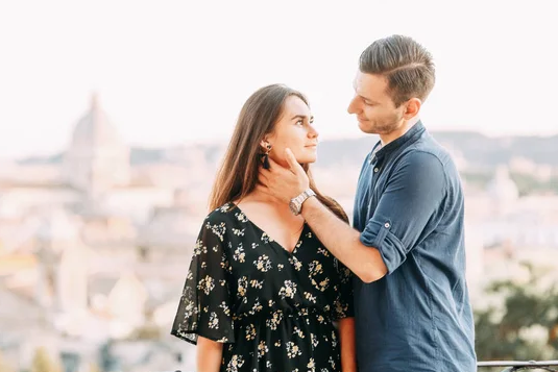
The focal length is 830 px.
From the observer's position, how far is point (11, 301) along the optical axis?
46054mm

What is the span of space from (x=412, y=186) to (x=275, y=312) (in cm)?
38

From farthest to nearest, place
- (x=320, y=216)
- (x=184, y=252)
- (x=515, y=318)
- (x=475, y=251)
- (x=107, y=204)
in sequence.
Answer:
1. (x=107, y=204)
2. (x=184, y=252)
3. (x=475, y=251)
4. (x=515, y=318)
5. (x=320, y=216)

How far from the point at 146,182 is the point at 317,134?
6301cm

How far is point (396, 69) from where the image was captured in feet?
5.35

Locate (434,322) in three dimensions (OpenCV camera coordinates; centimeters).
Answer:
(30, 26, 159)

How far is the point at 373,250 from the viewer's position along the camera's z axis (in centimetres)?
154

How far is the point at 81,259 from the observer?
49.6m

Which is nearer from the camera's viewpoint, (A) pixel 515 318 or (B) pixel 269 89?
(B) pixel 269 89

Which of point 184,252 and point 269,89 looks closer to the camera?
point 269,89

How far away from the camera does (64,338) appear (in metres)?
44.2

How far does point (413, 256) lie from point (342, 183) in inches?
1810

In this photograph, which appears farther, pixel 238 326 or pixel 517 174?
pixel 517 174

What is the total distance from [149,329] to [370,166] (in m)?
41.5

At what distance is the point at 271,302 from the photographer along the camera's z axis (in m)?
1.66

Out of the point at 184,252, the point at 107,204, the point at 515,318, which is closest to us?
the point at 515,318

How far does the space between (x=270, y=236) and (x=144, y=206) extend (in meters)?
62.9

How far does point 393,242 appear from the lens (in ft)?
5.05

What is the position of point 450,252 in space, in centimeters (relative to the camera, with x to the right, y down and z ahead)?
(33, 13, 162)

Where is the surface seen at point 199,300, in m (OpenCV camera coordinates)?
(-0.16, 0.23, 1.69)

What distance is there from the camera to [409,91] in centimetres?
164

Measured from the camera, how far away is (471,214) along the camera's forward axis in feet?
164

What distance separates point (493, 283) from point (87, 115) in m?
49.2
